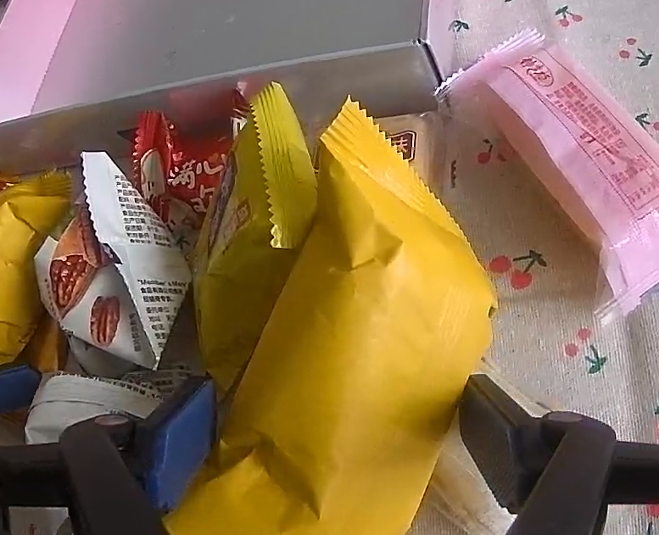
Is the separation between the spot at (22, 52) and the camera under 6 inches?
Answer: nope
22 inches — is the spot at (315, 29) closer than that to the camera?
Answer: yep
Is it the spot at (46, 87) or the spot at (655, 416) that's farther from the camera?
Answer: the spot at (46, 87)
need distance the spot at (315, 29) to the spot at (510, 145)
I need it in inches.
Answer: about 5 inches
Answer this for the image: the spot at (394, 133) closer to the camera than the spot at (177, 25)?
Answer: yep
The spot at (510, 145) is how far from the camera (inches)?
Answer: about 7 inches
